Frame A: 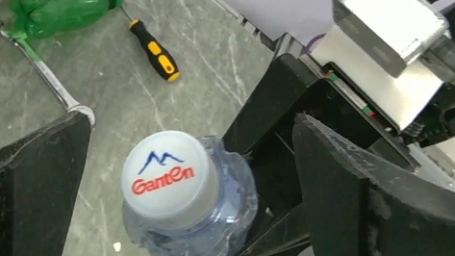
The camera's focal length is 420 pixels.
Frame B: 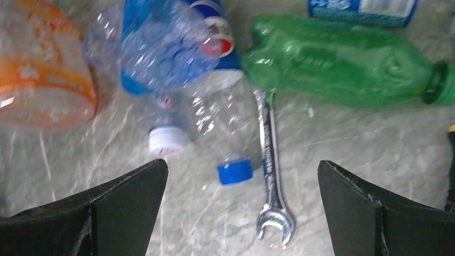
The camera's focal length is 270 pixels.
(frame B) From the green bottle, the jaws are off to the left as seen in the photo.
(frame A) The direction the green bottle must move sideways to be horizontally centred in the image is right.
